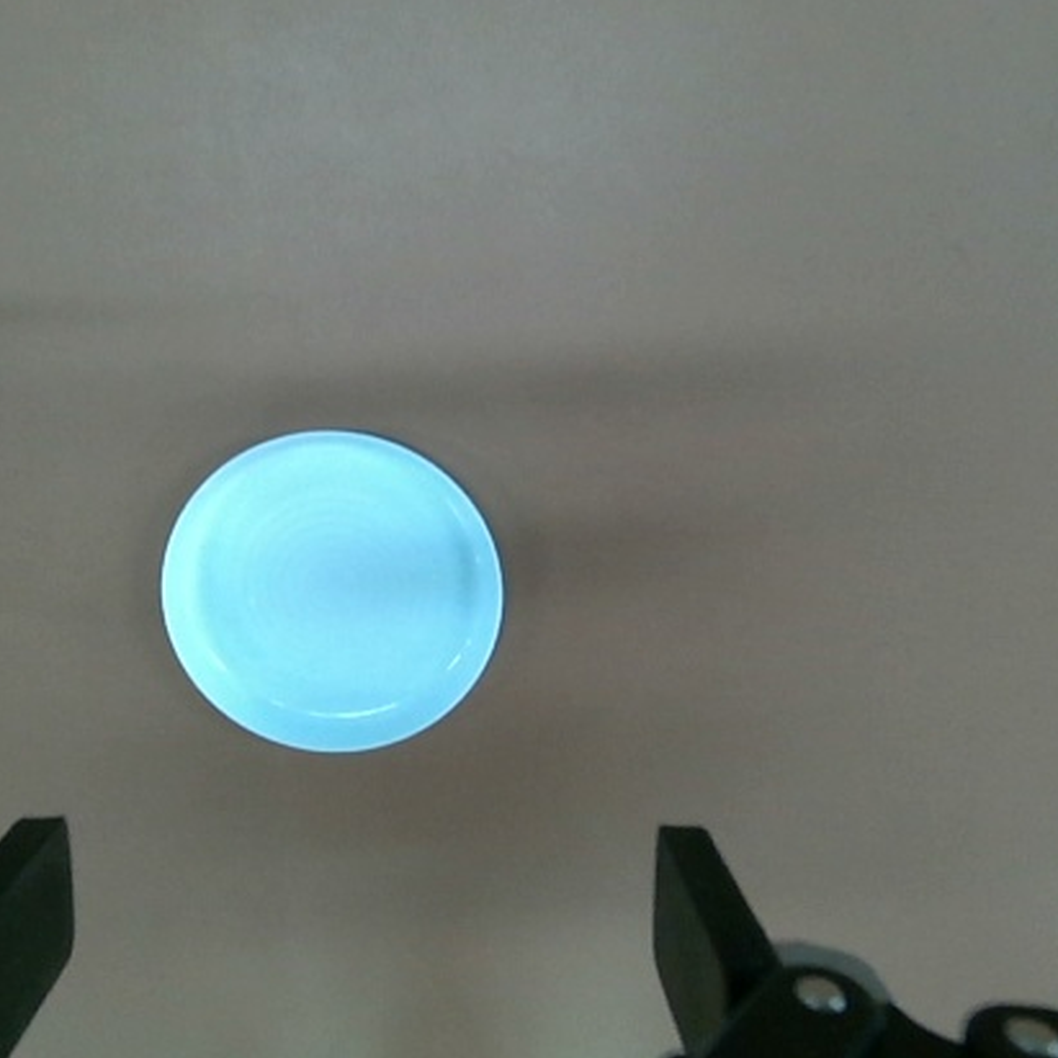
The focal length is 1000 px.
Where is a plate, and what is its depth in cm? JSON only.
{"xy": [333, 593], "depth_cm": 55.8}
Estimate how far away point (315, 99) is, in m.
0.49
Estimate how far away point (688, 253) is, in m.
0.51
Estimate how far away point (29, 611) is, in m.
0.56
